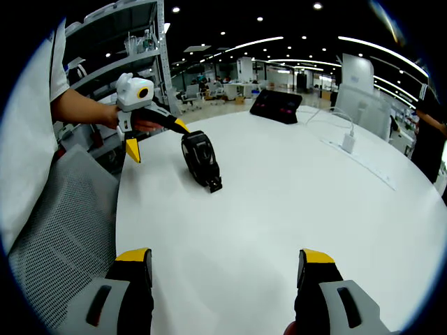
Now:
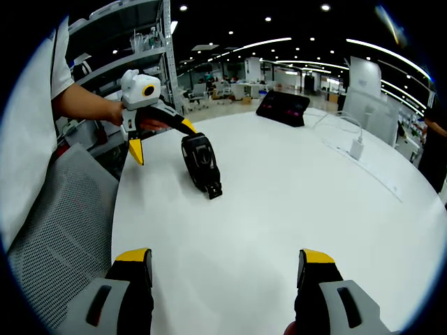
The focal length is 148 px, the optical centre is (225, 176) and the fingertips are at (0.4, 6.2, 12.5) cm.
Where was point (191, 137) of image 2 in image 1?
[190, 135]
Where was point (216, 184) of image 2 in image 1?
[216, 179]
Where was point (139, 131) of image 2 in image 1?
[135, 132]
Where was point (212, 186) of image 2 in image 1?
[212, 180]
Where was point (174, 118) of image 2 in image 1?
[168, 118]
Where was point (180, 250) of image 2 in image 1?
[180, 249]
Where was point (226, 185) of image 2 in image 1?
[225, 180]
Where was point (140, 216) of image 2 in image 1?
[141, 214]
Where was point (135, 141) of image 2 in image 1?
[131, 140]
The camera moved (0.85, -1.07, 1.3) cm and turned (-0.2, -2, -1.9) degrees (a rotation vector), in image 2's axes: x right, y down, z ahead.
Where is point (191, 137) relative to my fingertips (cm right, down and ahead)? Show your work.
Match in image 1: (190, 135)
Lens distortion: small
With the camera's turn undone = (190, 135) rotated by (0.2, 2, 1.9) degrees = (197, 134)
Shift in x = 197 - 191 = 6 px, too small to triangulate
Depth ~ 25.0 cm
Right of the camera ~ -6.0 cm
Down from the camera ~ -7.0 cm
Offset = (right, down, depth) - fingertips = (-6.0, -7.0, 25.0) - (0.4, 6.2, 12.5) = (-6.4, -13.2, 12.5) cm
Between the fingers? no
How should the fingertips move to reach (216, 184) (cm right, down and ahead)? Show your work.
Match in image 1: (216, 179)
Lens distortion: small
With the camera's turn undone = (216, 179) rotated by (0.2, 2, 1.9) degrees = (221, 178)
Shift in y = 178 - 184 = -6 px, too small to triangulate
Depth ~ 25.2 cm
Right of the camera = (x - centre x) * depth / focal length = (216 - 225) * 25.2 / 148 = -1.5 cm
Down from the camera = (y - centre y) * depth / focal length = (184 - 176) * 25.2 / 148 = 1.4 cm
Offset = (right, down, depth) - fingertips = (-1.5, 1.4, 25.2) - (0.4, 6.2, 12.5) = (-1.9, -4.8, 12.7) cm
Between the fingers? no
